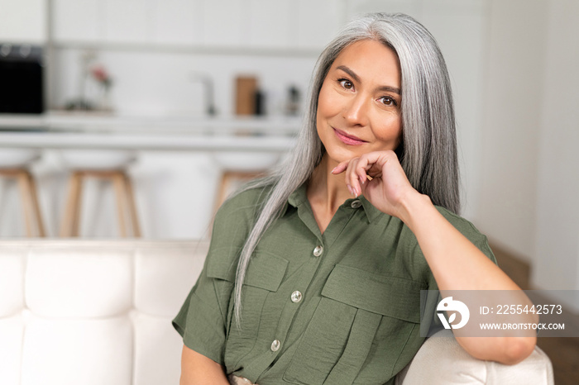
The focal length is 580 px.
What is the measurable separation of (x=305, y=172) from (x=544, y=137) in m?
2.95

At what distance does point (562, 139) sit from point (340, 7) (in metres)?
2.99

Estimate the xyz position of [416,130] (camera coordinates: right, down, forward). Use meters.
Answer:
(0.25, -0.12, 1.12)

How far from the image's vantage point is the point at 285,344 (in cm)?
111

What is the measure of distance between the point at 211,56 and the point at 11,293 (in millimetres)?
4817

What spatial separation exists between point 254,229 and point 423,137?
0.39 metres

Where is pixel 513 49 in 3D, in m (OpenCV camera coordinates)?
(1.94, -1.24, 4.99)

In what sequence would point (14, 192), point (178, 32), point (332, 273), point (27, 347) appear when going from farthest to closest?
point (178, 32) → point (14, 192) → point (27, 347) → point (332, 273)

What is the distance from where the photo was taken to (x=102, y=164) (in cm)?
326

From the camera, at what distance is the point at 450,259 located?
95cm

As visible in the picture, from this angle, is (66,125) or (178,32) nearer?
(66,125)

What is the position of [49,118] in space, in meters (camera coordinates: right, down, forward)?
(-1.60, -0.49, 3.84)

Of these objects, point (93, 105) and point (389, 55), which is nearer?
point (389, 55)

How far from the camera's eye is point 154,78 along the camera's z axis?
19.3 feet

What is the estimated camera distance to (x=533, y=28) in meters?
4.60

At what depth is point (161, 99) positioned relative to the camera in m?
5.93

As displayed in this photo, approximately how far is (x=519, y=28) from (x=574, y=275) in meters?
2.48

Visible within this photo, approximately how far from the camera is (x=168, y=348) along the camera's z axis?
1.40 metres

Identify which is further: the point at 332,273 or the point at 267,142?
the point at 267,142

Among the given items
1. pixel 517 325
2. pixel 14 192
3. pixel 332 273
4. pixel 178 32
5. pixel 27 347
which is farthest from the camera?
pixel 178 32

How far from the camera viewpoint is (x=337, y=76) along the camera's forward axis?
3.84ft

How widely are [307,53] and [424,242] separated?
204 inches

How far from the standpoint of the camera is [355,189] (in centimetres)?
106
